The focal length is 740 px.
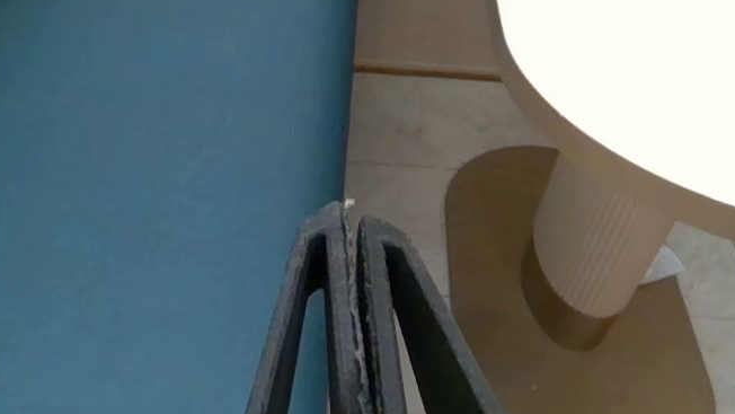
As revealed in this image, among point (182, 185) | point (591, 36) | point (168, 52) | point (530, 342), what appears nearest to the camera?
point (591, 36)

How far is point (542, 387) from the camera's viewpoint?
1.169m

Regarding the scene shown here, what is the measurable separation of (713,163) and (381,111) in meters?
1.290

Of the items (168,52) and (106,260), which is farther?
(168,52)

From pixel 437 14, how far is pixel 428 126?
0.262m

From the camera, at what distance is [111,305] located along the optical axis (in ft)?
2.026

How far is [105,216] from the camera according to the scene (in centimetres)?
69.5

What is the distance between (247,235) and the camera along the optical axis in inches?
27.39

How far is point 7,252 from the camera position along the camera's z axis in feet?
2.129

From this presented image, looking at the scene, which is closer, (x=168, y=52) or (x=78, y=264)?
(x=78, y=264)

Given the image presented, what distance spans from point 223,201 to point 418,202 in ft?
2.516

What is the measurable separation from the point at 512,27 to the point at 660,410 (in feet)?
2.968

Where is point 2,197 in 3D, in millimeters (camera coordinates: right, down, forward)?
(-363, -10, 701)

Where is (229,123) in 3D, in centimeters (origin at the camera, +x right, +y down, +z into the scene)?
(-15.3, -9.2, 81.2)

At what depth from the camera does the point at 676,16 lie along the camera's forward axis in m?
0.485

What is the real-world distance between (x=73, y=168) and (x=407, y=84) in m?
1.092

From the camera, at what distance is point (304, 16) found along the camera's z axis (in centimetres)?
98.4

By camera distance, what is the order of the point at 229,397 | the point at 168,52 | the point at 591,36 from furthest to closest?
the point at 168,52 → the point at 229,397 → the point at 591,36

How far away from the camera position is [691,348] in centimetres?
125.9

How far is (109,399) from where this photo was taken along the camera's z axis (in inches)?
21.72

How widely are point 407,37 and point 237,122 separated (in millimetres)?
990

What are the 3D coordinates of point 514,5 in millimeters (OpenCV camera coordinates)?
(88, -122, 473)

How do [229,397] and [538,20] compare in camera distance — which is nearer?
[538,20]
